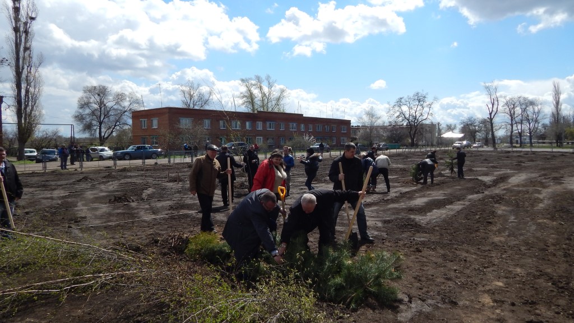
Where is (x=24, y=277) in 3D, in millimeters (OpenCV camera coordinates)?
(-3460, 1525, 4879)

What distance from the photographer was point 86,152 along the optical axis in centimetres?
3353

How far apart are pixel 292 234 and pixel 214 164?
8.82ft

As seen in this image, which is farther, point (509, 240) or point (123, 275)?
point (509, 240)

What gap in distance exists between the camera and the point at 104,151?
3644cm

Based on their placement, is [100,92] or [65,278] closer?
[65,278]

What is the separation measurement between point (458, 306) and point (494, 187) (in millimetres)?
12567

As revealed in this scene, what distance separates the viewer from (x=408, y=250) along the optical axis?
6.61 meters

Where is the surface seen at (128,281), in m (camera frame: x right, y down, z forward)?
(-1.83, 1.39, 4.28)

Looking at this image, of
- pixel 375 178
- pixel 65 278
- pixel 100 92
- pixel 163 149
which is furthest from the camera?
pixel 100 92

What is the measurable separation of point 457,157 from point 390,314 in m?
15.0

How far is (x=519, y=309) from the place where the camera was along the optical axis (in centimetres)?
442

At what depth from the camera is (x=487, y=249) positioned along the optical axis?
6.68 metres

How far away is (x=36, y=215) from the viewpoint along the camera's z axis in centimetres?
976

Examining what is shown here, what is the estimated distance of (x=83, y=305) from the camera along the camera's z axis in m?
4.25

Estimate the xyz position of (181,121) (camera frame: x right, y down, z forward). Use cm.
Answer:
(-1403, -532, 4916)

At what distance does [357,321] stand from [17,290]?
378cm

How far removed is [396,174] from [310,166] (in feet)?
36.6

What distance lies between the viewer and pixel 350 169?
22.6 ft

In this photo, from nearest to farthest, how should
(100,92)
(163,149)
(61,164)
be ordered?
(61,164)
(163,149)
(100,92)

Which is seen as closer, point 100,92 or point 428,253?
point 428,253

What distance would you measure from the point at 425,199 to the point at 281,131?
51207mm

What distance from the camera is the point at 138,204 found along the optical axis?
11.7 metres
